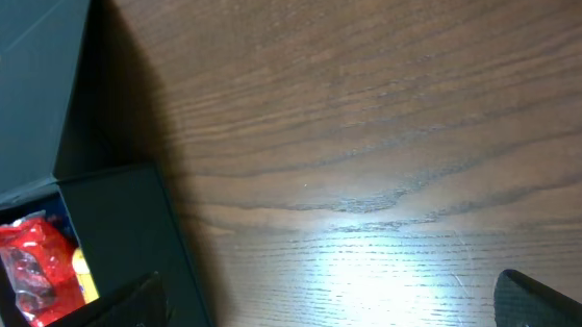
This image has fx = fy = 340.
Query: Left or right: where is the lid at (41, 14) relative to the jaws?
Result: Left.
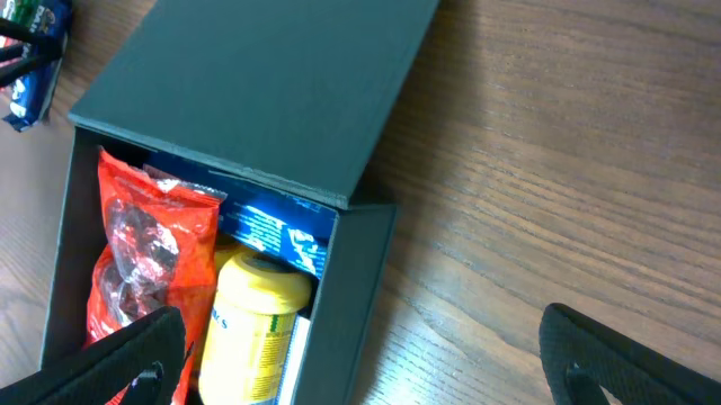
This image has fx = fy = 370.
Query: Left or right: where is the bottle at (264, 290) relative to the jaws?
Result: Left.
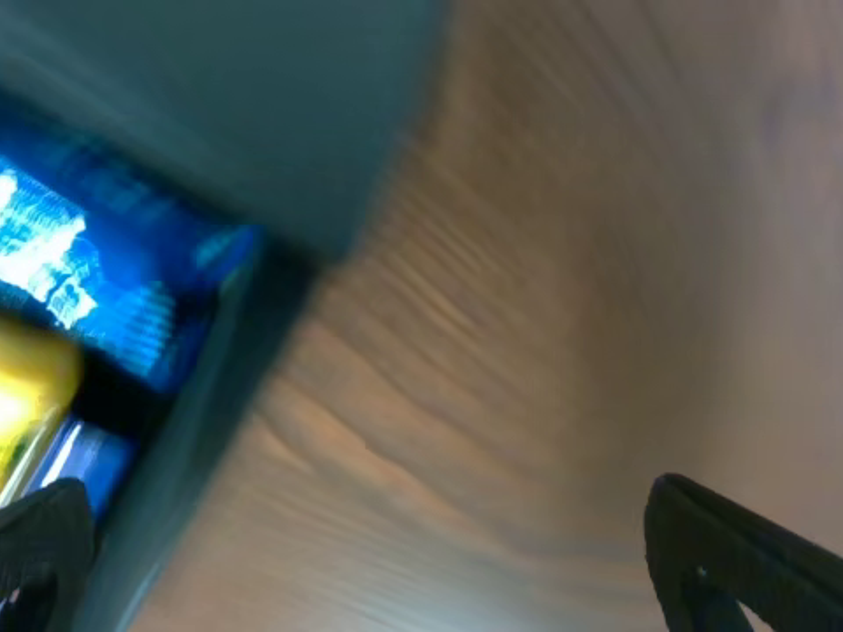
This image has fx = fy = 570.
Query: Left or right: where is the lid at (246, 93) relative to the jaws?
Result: Left.
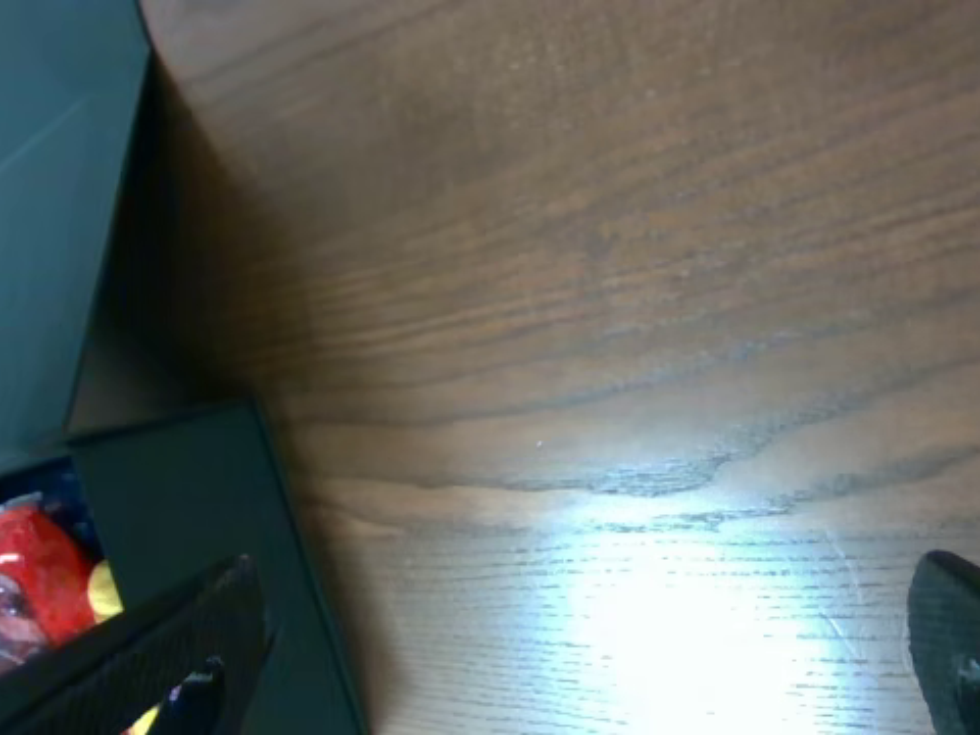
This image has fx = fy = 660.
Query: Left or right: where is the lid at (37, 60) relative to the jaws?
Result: Left.
